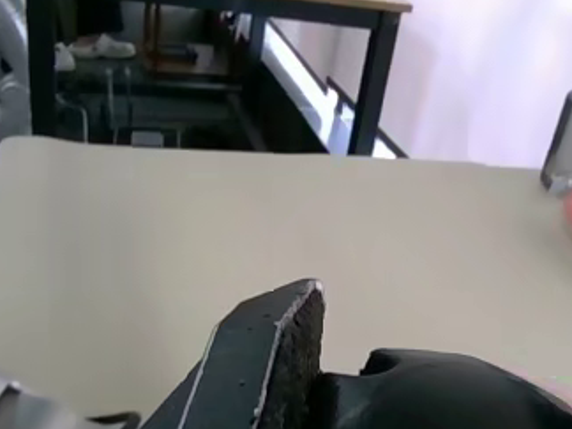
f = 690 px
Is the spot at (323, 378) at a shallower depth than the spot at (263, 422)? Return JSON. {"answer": false}
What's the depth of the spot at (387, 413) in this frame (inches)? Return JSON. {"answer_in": 3.0}
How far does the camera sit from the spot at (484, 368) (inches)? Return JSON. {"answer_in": 3.4}
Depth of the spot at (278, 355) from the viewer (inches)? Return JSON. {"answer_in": 2.9}
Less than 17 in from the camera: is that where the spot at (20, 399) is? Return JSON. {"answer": true}
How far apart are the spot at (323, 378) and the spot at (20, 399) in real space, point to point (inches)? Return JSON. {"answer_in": 11.9}
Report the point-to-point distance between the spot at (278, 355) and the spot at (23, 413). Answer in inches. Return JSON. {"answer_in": 12.2}
